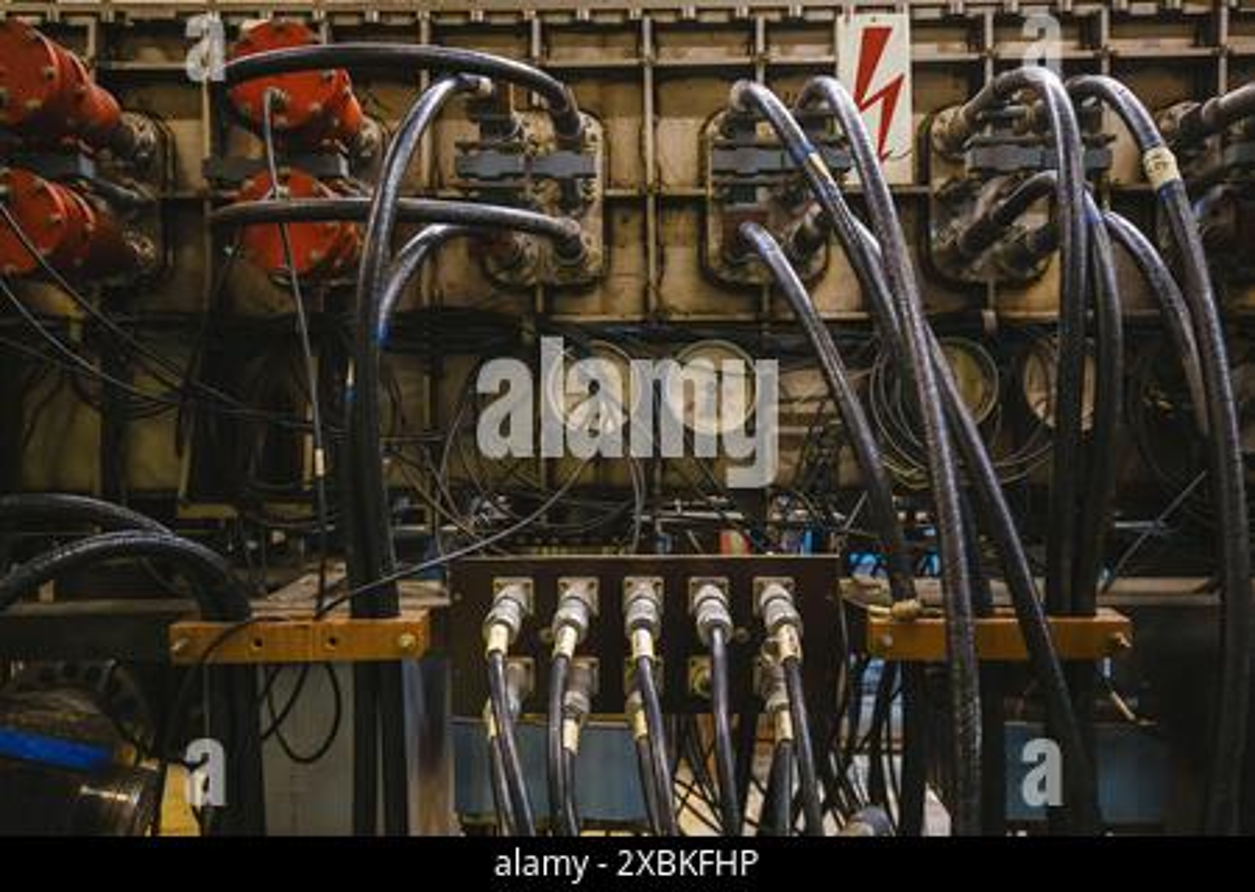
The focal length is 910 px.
distance from camera to the black hose located at (369, 472) (meters)? No need to be exact. I'd estimate 1.6 m.
